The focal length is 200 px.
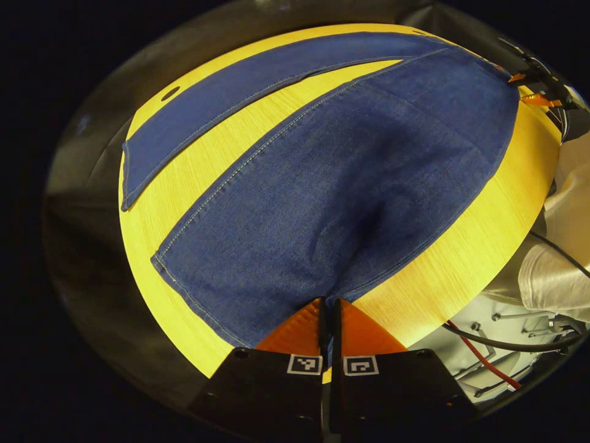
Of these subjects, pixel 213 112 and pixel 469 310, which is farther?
pixel 469 310

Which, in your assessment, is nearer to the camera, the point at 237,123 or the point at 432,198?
the point at 432,198

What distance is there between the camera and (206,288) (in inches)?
6.09

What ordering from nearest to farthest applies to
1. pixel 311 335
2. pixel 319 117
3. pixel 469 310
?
pixel 311 335 → pixel 319 117 → pixel 469 310

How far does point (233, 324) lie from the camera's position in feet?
0.467

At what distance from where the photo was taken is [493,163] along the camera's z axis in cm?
11.2

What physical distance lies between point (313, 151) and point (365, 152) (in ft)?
0.144

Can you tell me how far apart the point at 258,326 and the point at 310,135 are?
0.190m

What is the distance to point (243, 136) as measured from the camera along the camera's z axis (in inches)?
7.28

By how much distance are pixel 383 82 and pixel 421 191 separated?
0.160 meters

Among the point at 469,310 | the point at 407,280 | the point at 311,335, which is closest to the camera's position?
the point at 311,335

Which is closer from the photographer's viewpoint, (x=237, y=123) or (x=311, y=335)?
(x=311, y=335)

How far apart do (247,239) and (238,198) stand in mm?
41

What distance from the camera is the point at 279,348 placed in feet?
0.248

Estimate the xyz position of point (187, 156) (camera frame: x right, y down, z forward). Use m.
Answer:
(-0.134, -0.086, 0.200)

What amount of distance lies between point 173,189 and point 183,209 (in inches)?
1.48

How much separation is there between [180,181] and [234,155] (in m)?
0.075

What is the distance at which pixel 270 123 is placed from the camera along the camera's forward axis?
180 millimetres

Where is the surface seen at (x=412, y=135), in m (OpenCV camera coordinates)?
(0.103, -0.092, 0.142)

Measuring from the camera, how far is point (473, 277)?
0.353 feet

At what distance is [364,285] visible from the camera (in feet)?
0.421

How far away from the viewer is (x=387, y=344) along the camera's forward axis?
2.64 inches

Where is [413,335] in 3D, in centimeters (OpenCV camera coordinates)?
(9.2, 10.8, 11.4)
